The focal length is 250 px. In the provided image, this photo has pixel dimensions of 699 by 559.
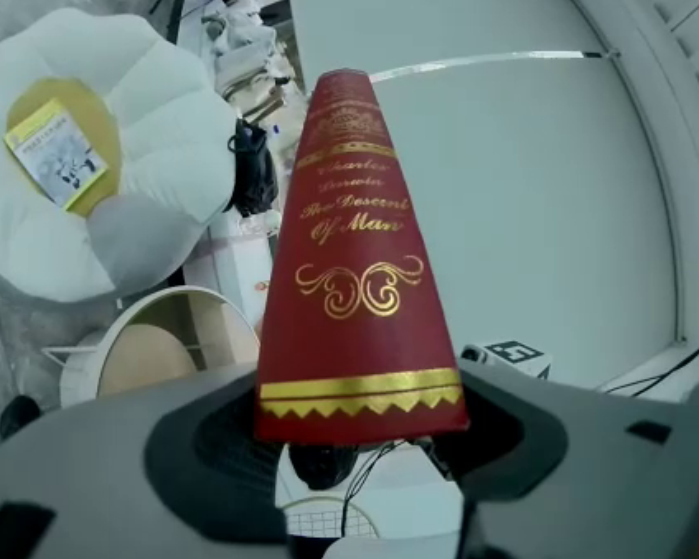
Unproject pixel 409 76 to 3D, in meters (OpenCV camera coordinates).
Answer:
(0.272, -0.914, 0.887)

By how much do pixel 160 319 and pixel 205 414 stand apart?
2.863 ft

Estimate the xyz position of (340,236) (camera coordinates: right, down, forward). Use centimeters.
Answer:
(-0.3, -1.4, 7.9)

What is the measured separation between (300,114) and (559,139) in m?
1.383

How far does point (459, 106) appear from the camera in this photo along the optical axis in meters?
0.872

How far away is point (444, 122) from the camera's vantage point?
89.3 centimetres

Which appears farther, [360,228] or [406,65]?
[406,65]

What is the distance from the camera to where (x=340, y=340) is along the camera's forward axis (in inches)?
2.64

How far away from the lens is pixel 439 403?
2.46 inches

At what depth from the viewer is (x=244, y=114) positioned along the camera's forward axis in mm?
938

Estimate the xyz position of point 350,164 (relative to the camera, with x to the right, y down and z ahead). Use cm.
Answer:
(0.0, -4.6, 9.2)

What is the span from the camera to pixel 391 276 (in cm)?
7.4

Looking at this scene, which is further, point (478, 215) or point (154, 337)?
point (478, 215)

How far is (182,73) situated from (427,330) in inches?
39.53

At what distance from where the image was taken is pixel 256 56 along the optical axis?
778mm

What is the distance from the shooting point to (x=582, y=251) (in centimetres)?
86.4

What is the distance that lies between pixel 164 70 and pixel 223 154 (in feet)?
1.241

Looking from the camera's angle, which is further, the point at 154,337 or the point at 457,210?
the point at 457,210

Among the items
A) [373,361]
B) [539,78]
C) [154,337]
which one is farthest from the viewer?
[539,78]

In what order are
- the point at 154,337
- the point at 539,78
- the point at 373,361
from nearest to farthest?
the point at 373,361, the point at 154,337, the point at 539,78

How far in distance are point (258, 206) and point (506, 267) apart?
3.422 feet

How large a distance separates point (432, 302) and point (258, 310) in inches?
39.36

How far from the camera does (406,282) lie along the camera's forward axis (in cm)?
7.5
